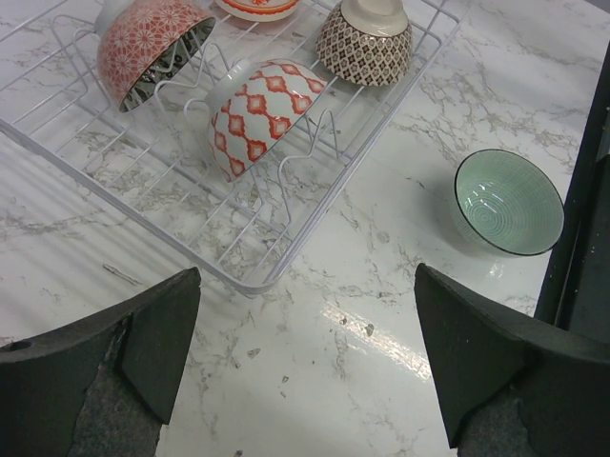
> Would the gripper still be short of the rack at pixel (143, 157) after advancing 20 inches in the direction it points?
no
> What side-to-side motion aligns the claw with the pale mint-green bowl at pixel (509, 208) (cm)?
About 21.1 centimeters to the right, I think.
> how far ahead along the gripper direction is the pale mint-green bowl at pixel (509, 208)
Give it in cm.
18.4 centimeters ahead.
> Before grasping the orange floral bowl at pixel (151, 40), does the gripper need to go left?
yes
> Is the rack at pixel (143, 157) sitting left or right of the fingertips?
Left for the rack at pixel (143, 157).
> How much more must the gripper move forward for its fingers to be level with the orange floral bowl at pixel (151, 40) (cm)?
Still 20.4 centimeters.
